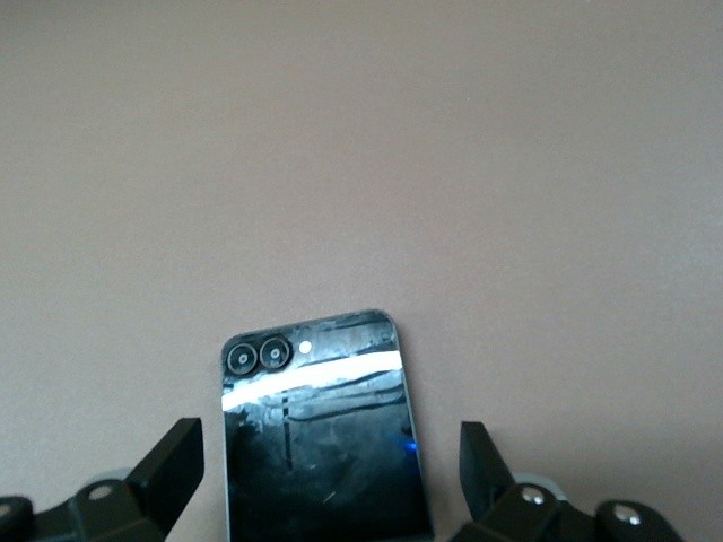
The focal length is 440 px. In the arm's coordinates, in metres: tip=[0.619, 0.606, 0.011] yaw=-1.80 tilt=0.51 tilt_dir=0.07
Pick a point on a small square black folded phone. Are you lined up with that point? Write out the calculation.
Small square black folded phone: pixel (321, 452)
Going straight down, the gripper lands at: (335, 431)
Error right in the image ≈ -0.004 m
Error up in the image ≈ -0.007 m
Image right, in the arm's axes = (cos(yaw), sin(yaw)) = (cos(-1.80), sin(-1.80)) = (-0.227, -0.974)
Image up, in the arm's axes = (-sin(yaw), cos(yaw)) = (0.974, -0.227)
Move = error right × image right + error up × image up = -0.004 × (-0.227, -0.974) + (-0.007) × (0.974, -0.227) = (-0.006, 0.005) m
Target = tip + move = (0.619, 0.606) + (-0.006, 0.005) = (0.613, 0.611) m
Length of the move = √((-0.006)² + 0.005²) = 0.008 m
Lined up (within 0.02 m)? 0.008 < 0.02, so yes
